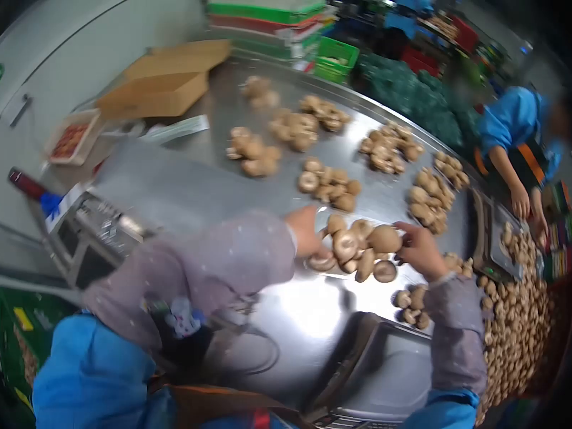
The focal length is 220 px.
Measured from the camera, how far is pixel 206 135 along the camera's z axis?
65.0 centimetres

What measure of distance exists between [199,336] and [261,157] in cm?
45.6

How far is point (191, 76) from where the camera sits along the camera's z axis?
0.615 m

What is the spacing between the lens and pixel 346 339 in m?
0.470

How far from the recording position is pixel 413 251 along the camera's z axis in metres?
0.313

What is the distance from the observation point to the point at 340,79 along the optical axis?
193.4 centimetres

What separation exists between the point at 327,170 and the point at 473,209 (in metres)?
0.662

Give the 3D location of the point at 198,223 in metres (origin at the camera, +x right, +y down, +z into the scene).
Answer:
(-0.161, 0.018, 0.383)

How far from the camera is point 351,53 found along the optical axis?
5.914 ft

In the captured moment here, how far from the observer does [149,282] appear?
166 mm

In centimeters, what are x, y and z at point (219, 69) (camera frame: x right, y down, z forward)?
(-29.1, -66.5, 81.4)

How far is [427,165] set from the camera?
0.676m

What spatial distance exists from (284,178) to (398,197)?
36.8cm

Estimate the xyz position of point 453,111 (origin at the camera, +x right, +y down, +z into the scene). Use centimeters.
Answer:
(164.8, -97.5, 148.9)

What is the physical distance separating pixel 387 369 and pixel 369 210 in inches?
17.24

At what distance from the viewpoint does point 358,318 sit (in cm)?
48.7
